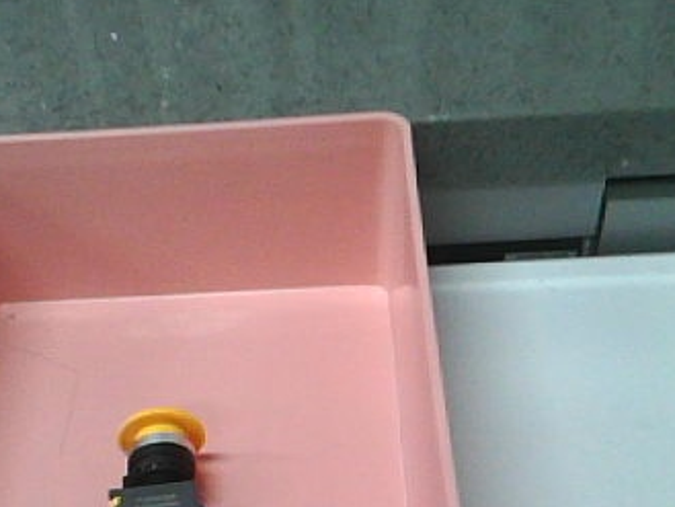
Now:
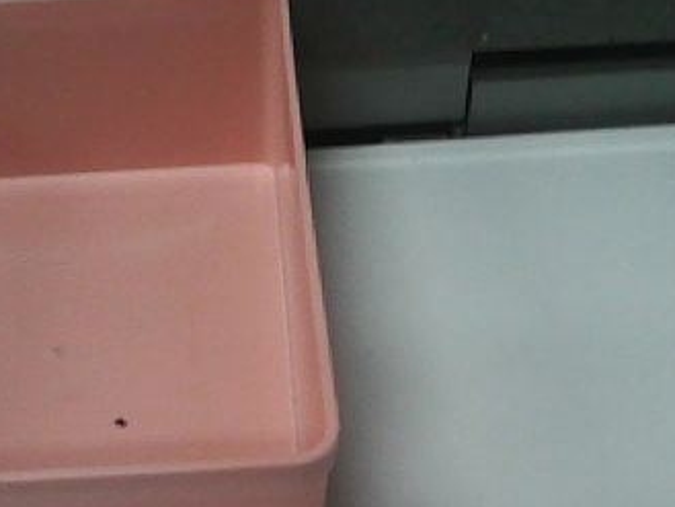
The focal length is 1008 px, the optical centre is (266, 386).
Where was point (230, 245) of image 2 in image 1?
[342, 387]
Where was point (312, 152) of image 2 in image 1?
[432, 274]
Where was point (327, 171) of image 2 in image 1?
[448, 292]
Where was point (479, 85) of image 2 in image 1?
[613, 205]
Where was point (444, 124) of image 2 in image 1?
[573, 241]
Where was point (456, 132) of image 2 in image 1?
[586, 250]
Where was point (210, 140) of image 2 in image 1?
[321, 266]
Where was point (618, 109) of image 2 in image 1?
out of view
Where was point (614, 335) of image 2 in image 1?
out of view
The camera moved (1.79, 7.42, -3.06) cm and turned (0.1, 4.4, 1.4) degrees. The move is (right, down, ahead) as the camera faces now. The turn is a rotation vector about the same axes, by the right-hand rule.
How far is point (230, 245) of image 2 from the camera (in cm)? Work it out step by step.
Match in image 1: (342, 387)
Lens distortion: small
With the camera's turn undone = (342, 387) rotated by (-0.1, -4.4, -1.4) degrees = (264, 388)
Parallax in y = 388 − 245 = 143 px
Pixels from centre = 388 − 386 = 2 px
Depth = (focal length × move down − pixels from centre × move ahead) ÷ parallax = (1008 × 7.42 − 2 × (-3.06)) ÷ 143 = (7479.36 − (-6.12)) ÷ 143 = 7485.48 ÷ 143 = 52.3 cm
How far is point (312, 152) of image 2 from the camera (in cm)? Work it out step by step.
Match in image 1: (432, 274)
Lens distortion: small
With the camera's turn undone = (432, 274) rotated by (-0.1, -4.4, -1.4) degrees = (351, 274)
Parallax in y = 274 − 152 = 122 px
Pixels from centre = 274 − 386 = -112 px
Depth = (focal length × move down − pixels from centre × move ahead) ÷ parallax = (1008 × 7.42 − (-112) × (-3.06)) ÷ 122 = (7479.36 − 342.72) ÷ 122 = 7136.64 ÷ 122 = 58.5 cm
